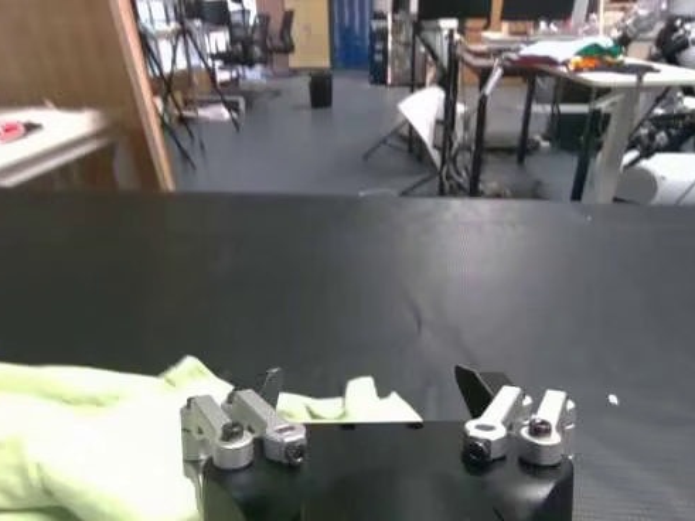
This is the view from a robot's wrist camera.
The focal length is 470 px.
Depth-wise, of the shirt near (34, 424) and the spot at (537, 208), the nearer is the shirt near (34, 424).
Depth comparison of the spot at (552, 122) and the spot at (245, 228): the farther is the spot at (552, 122).
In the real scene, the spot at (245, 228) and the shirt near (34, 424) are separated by 291 millimeters, point to point.
